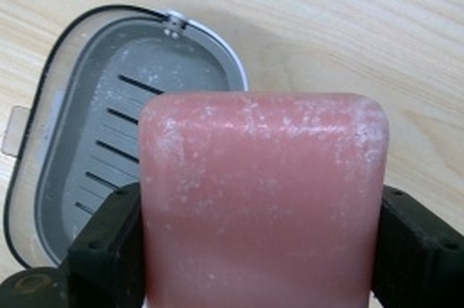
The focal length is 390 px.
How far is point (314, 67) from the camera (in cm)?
20.5
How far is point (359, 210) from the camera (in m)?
0.074
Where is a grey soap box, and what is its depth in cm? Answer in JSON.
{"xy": [133, 52], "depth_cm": 17.9}
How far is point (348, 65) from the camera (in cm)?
20.4
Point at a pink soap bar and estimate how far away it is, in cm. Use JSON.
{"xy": [262, 163], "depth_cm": 7.2}
